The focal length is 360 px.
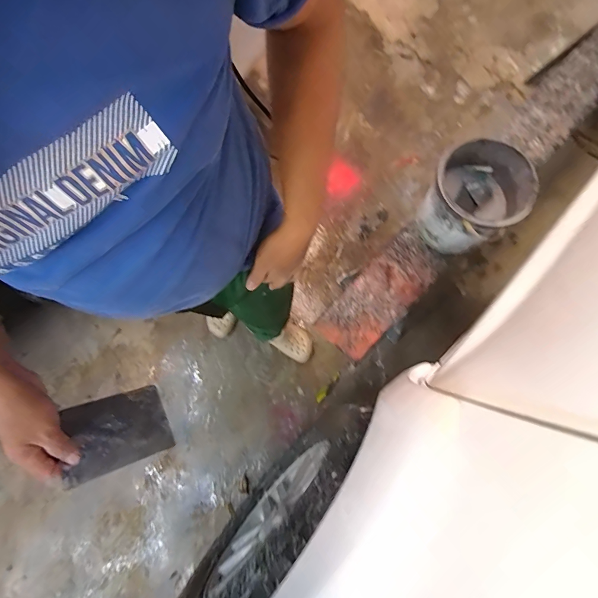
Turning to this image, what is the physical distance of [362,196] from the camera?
61.65 inches

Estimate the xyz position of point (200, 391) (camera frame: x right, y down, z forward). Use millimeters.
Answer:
(-382, 359, 1382)

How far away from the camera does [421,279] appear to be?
1034mm

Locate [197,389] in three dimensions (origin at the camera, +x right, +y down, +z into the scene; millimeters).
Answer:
(-391, 350, 1383)

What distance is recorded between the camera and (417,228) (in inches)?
42.32

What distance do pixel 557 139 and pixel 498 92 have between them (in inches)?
26.83

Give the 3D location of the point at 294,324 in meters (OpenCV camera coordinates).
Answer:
(-0.018, 0.099, 1.408)

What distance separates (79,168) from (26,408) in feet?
1.044

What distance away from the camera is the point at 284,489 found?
1101 millimetres

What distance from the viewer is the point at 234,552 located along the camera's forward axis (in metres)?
0.988

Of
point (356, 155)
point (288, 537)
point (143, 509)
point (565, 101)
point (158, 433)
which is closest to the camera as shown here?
point (158, 433)

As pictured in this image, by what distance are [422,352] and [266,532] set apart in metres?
0.834

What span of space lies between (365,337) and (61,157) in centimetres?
88.6

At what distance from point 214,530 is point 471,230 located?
4.265 ft

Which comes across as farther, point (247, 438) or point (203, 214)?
point (247, 438)

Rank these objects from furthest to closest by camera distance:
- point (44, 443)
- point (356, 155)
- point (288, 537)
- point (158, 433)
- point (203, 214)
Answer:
point (356, 155) → point (288, 537) → point (158, 433) → point (44, 443) → point (203, 214)

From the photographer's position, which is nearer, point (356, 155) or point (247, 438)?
point (247, 438)

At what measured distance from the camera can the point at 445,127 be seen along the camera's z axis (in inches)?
64.61

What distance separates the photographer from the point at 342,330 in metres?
1.022

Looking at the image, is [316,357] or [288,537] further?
[316,357]

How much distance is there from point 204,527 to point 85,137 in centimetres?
143.9

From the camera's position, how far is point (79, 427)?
0.464 m

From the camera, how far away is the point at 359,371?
1.399m
